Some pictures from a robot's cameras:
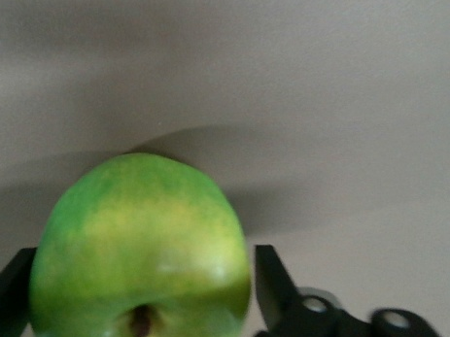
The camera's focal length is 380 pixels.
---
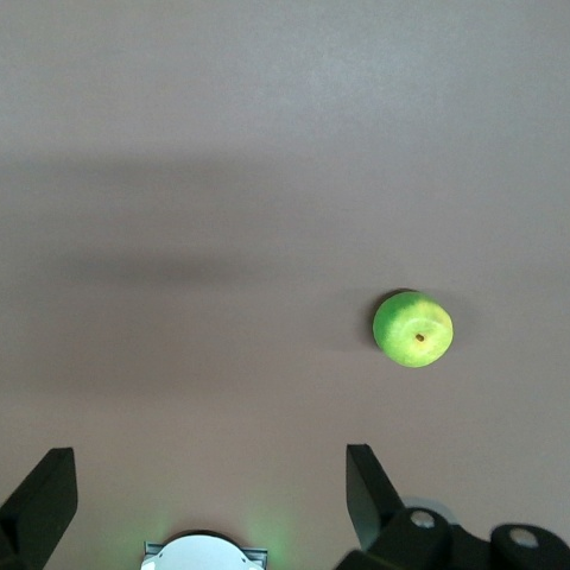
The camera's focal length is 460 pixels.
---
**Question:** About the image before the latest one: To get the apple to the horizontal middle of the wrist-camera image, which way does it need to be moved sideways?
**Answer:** Right.

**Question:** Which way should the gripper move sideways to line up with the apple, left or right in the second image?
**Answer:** Right.

